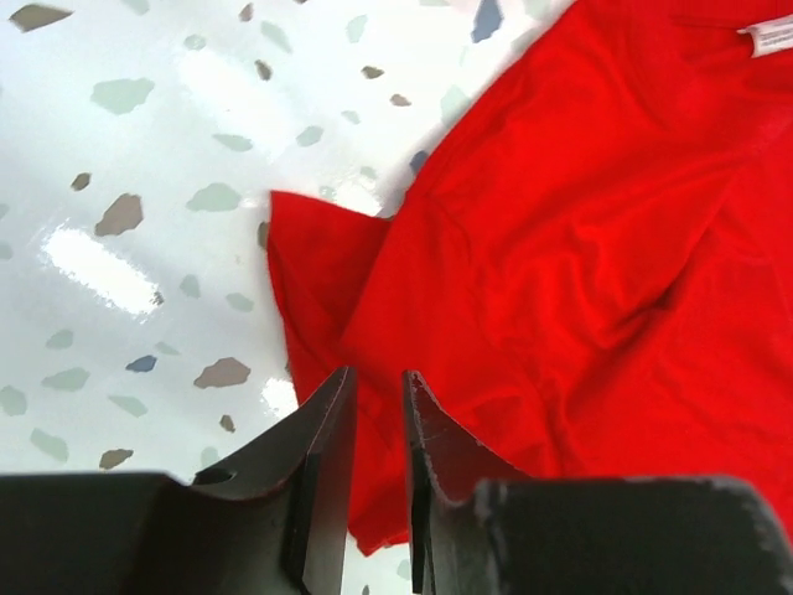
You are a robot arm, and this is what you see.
Measured sideways from the fingers, the position of the small white neck label is 19.0 centimetres right.
Relative to the jaws, the side-to-side position of the cloth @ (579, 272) is 9.7 centimetres right.
The axial distance from the jaws to the small white neck label is 17.2 centimetres.
The gripper's remaining advance to be level with the cloth is 9.2 centimetres.
